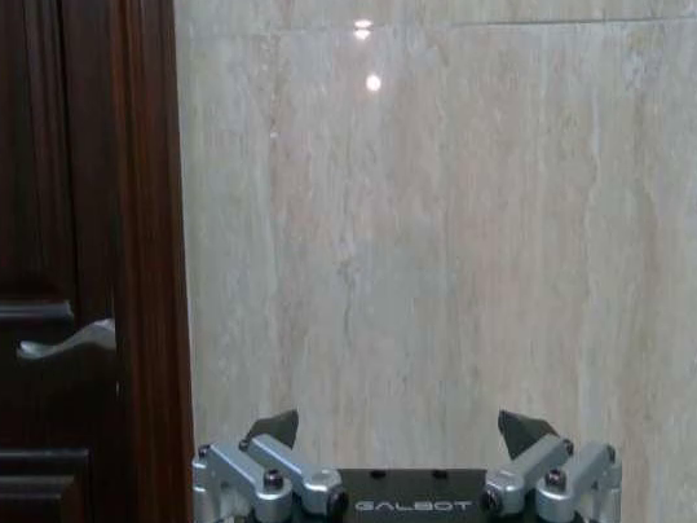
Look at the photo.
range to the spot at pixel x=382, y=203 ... 15 in
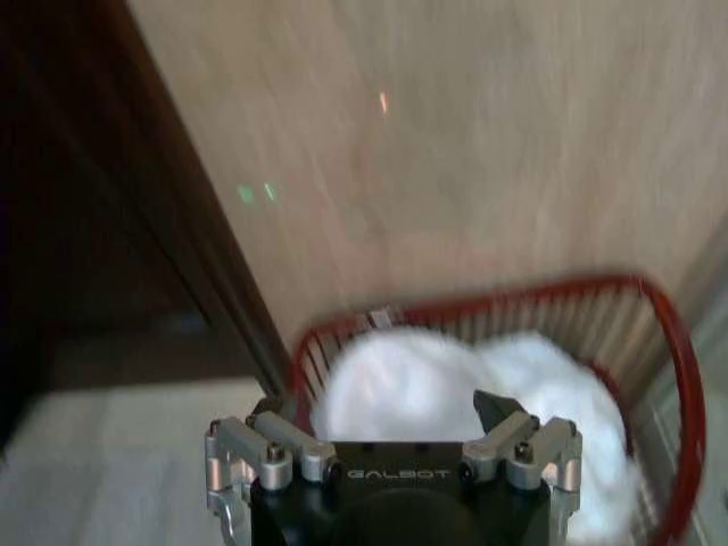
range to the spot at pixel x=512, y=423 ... 6 in
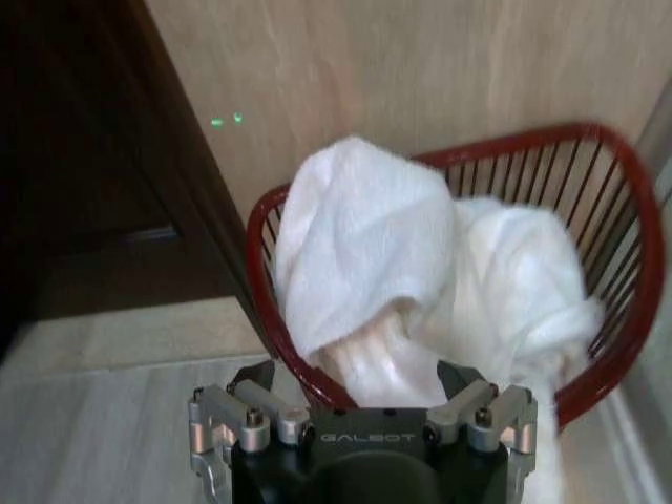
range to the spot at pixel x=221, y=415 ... 5 in
